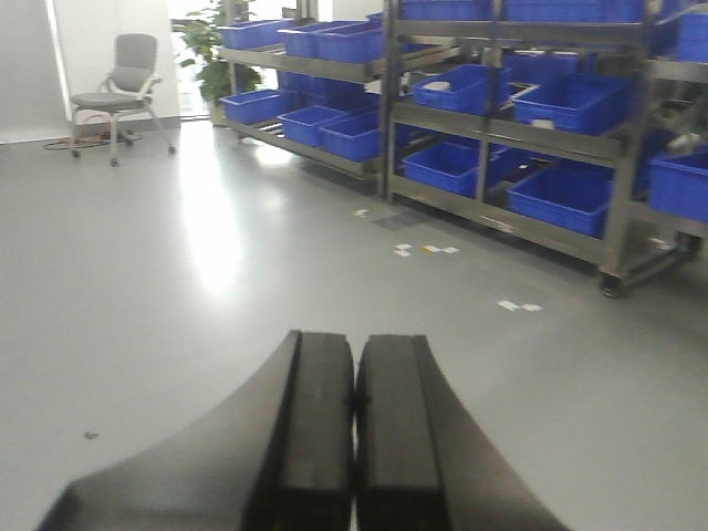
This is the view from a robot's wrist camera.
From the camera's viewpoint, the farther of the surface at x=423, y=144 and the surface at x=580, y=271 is the surface at x=423, y=144.
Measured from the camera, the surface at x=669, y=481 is 1.29 meters away.
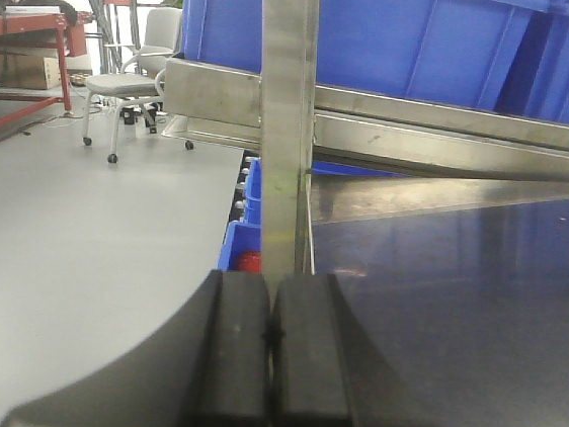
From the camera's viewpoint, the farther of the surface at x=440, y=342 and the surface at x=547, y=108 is the surface at x=547, y=108.
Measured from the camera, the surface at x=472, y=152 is 0.65 meters away.
